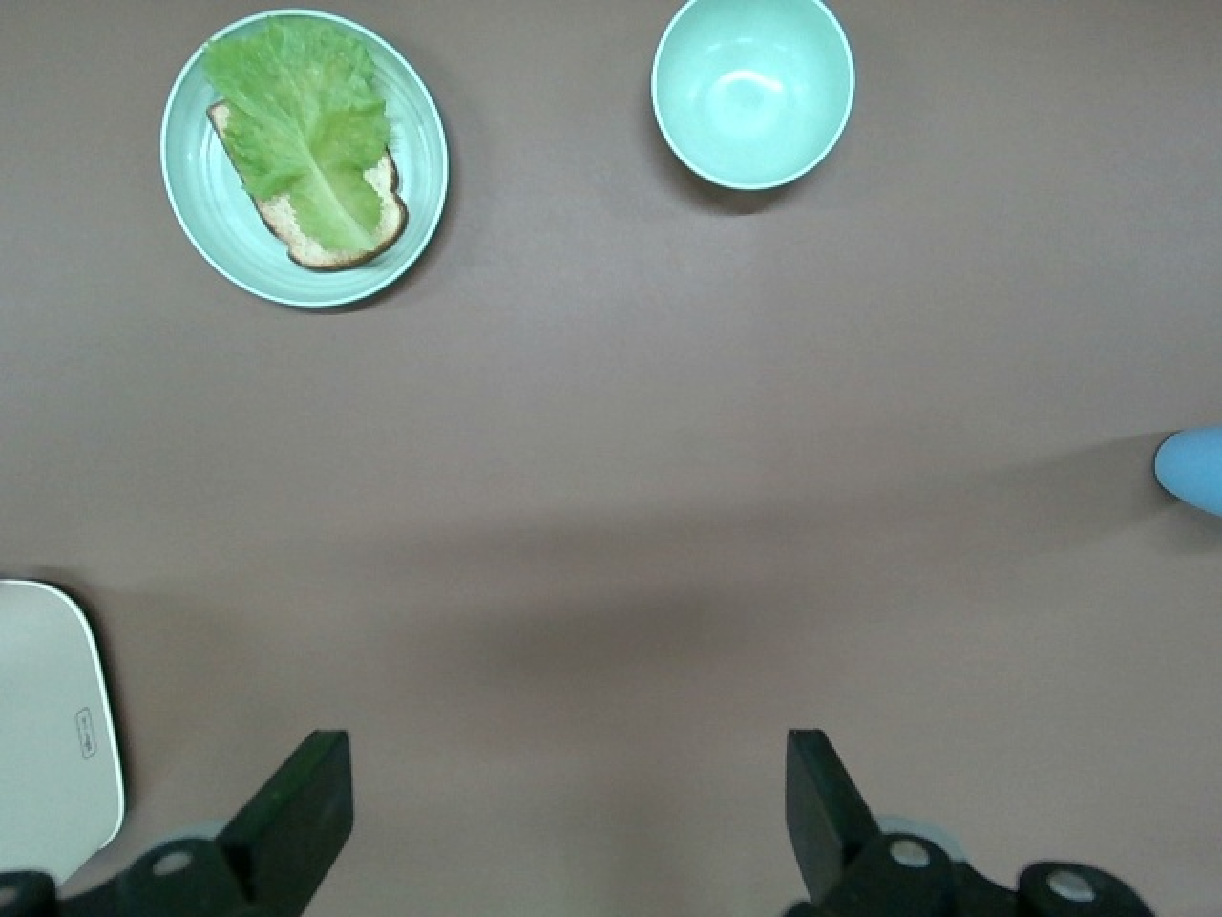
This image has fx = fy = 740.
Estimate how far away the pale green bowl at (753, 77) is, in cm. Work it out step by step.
Actual span ~ 13.6 cm
Opposite edges: (652, 94), (852, 94)
Apparent span = 852 - 652 = 200 px
Depth = focal length * actual span / apparent span = 740 * 13.6 / 200 = 50.3 cm
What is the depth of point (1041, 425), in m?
0.582
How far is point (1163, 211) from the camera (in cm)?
55.7
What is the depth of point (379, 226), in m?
0.532
